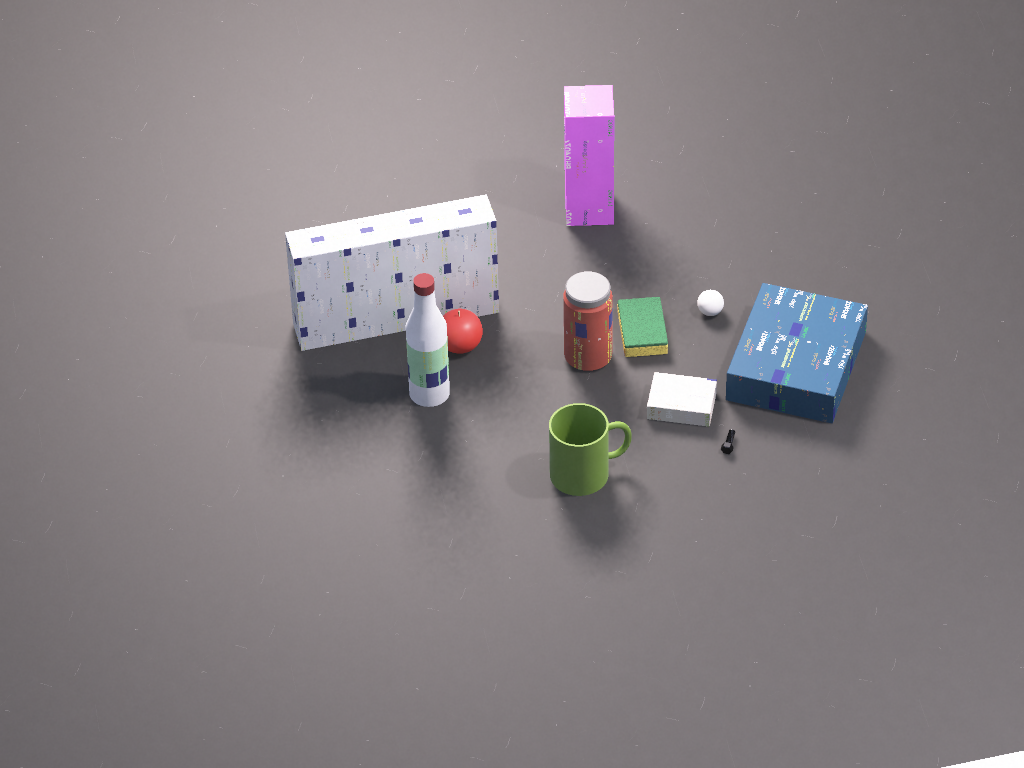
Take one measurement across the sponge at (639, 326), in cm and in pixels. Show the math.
Real span ≈ 6.6 cm
Opposite edges: (621, 329), (664, 323)
Span in pixels = √((664 − 621)² + (329 − 323)²) = 43 px
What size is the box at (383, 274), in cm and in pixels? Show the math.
Real span ≈ 31.4 cm
Opposite edges: (290, 292), (496, 253)
Span in pixels = √((496 − 290)² + (292 − 253)²) = 210 px
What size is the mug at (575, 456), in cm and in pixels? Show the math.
Real span ≈ 12.7 cm
Opposite edges: (558, 488), (601, 411)
Span in pixels = √((601 − 558)² + (488 − 411)²) = 88 px
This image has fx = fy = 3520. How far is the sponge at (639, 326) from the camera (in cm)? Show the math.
Distance = focal length × real span ÷ span in pixels = 3520 × 6.6 ÷ 43 = 540.3 cm
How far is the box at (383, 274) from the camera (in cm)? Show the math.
Distance = focal length × real span ÷ span in pixels = 3520 × 31.4 ÷ 210 = 526.3 cm
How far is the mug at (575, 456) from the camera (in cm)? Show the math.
Distance = focal length × real span ÷ span in pixels = 3520 × 12.7 ÷ 88 = 508.0 cm
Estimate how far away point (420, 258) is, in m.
5.22
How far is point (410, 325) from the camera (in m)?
5.11
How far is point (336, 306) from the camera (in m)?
5.25
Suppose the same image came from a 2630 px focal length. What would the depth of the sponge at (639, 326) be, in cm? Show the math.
Distance = focal length × real span ÷ span in pixels = 2630 × 6.6 ÷ 43 = 403.7 cm
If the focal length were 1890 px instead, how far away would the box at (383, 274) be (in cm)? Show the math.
Distance = focal length × real span ÷ span in pixels = 1890 × 31.4 ÷ 210 = 282.6 cm
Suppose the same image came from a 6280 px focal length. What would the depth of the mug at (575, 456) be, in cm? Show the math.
Distance = focal length × real span ÷ span in pixels = 6280 × 12.7 ÷ 88 = 906.3 cm
